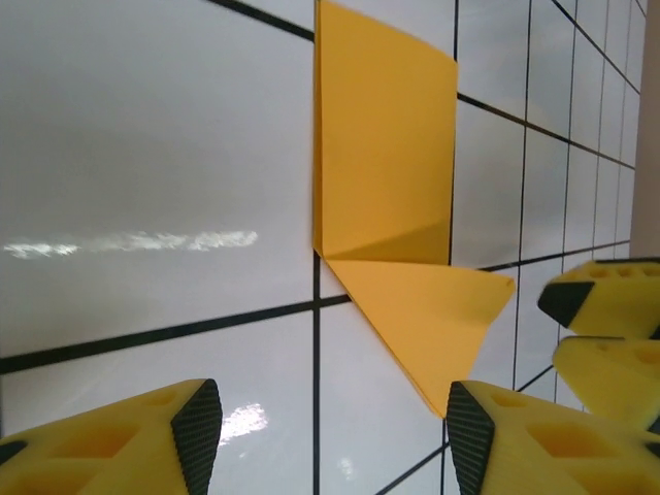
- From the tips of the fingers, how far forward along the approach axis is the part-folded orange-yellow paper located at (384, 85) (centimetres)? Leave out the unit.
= 12.3
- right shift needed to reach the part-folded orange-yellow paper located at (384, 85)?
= yes
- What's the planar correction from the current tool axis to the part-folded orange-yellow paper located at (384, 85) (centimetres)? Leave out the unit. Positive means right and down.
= (2.2, -5.8)
